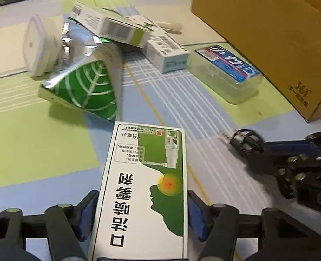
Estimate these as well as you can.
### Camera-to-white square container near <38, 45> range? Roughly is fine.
About 23 cm from the camera.

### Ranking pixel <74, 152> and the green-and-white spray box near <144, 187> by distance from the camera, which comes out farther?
Looks like pixel <74, 152>.

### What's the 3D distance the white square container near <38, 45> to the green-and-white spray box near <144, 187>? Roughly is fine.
My estimate is 20 cm.

